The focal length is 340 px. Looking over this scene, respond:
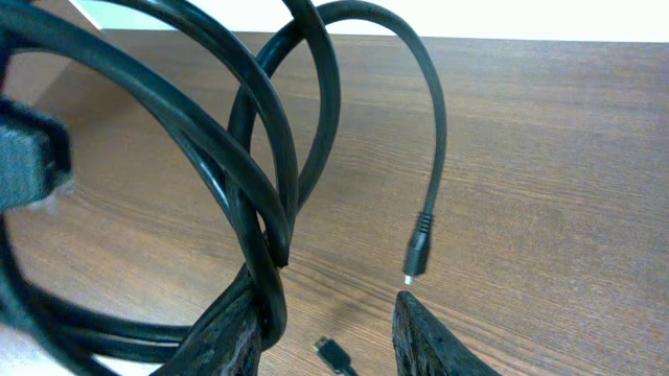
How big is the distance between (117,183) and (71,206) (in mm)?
94

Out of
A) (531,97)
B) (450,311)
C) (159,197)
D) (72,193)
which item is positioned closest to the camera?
(450,311)

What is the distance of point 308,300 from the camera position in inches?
15.28

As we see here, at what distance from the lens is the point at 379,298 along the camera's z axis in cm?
36.7

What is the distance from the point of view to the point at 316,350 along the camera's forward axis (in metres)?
0.360

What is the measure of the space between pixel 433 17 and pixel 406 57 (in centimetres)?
6.8

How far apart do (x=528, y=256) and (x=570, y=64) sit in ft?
0.881

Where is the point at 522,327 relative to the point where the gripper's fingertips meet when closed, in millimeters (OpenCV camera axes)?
(180, 98, 223)

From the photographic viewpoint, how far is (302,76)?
0.567 meters

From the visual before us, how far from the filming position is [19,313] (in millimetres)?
85

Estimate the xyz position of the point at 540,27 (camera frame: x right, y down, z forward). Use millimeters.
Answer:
(282, -214, 453)

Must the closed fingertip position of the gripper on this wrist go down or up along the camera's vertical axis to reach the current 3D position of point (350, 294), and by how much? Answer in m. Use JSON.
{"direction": "down", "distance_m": 0.085}

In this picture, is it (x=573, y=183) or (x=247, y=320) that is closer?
(x=247, y=320)

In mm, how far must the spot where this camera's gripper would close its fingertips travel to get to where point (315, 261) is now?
319

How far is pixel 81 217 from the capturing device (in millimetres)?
560

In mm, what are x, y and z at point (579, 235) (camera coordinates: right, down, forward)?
(251, 50, 341)

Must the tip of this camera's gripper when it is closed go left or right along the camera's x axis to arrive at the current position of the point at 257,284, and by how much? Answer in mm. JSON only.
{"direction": "left", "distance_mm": 20}

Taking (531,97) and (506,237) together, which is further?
(531,97)

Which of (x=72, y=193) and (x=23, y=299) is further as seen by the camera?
(x=72, y=193)

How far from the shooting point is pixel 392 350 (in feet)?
1.116

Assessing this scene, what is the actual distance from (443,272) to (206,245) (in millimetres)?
308

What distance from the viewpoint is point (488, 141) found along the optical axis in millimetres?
417

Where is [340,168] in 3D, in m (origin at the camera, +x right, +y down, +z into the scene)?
(0.011, -0.024, 0.460)

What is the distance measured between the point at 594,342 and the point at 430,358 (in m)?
0.334

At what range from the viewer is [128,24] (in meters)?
0.815

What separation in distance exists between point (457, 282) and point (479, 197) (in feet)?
0.332

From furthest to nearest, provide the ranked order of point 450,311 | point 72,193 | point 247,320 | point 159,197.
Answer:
point 72,193
point 159,197
point 450,311
point 247,320
